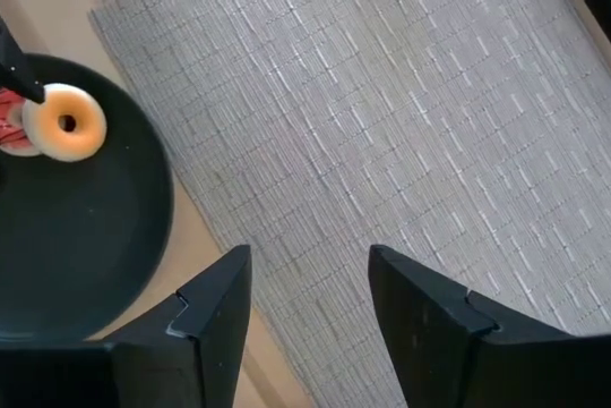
- up/down move to align with the small yellow donut at pixel (65, 122) (tool frame): up by 2.0 centimeters
- measured fingertip distance to the red donut at pixel (5, 126): 24.5 centimeters
- side shift to align with the black plate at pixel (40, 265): left by 17.8 centimeters
